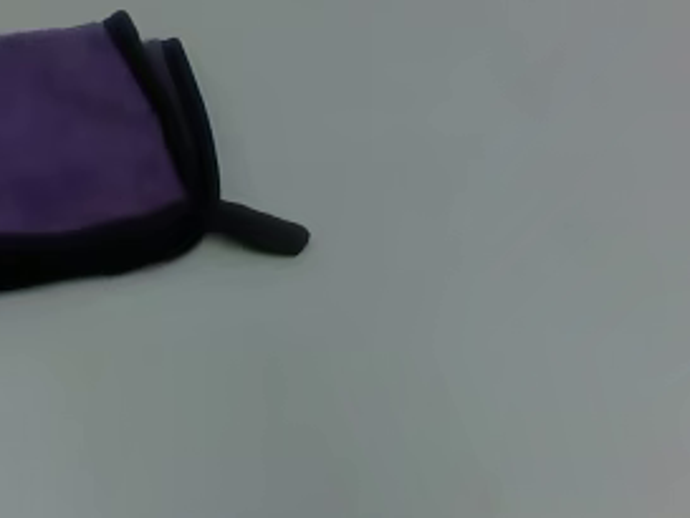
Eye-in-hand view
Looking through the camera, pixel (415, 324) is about 569 mm away.
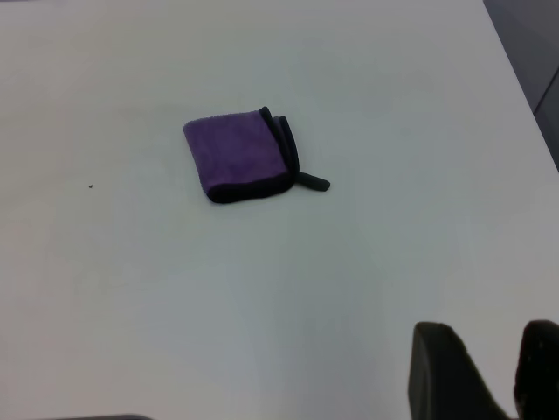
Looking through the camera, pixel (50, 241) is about 544 mm away.
